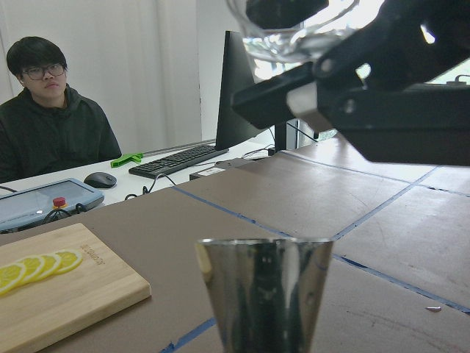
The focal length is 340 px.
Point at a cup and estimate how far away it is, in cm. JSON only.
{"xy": [264, 290], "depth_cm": 11.9}
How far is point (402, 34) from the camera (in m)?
0.102
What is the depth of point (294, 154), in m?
1.059
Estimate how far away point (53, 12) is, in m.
2.233
